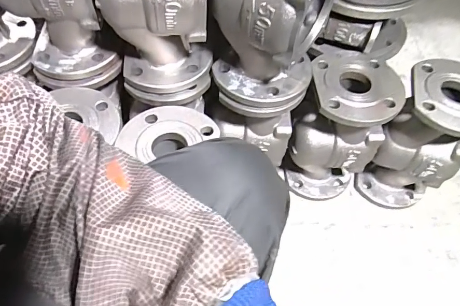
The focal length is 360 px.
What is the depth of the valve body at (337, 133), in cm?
70.0
